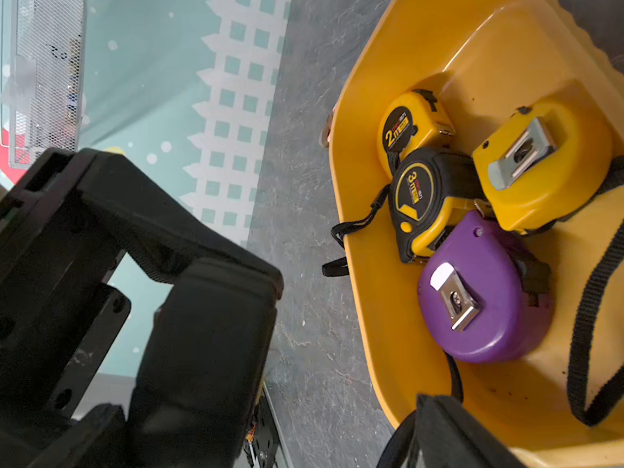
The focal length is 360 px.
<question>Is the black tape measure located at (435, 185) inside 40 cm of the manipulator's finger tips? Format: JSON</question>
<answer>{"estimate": true}</answer>
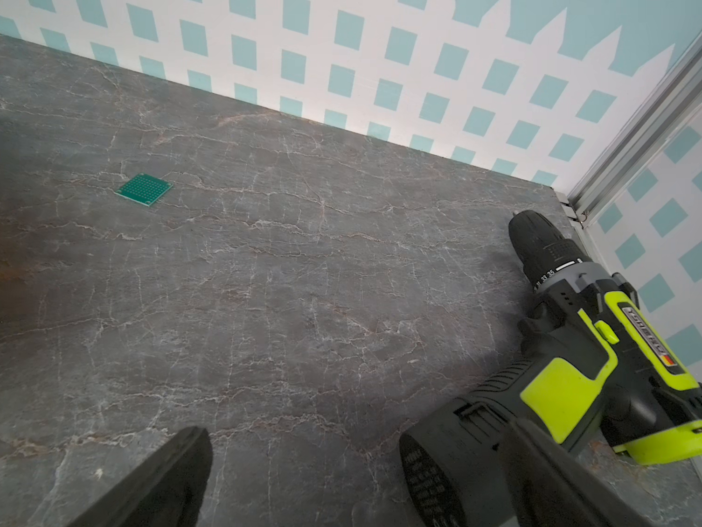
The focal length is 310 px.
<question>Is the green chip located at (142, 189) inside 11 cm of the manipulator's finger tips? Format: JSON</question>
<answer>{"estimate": false}</answer>
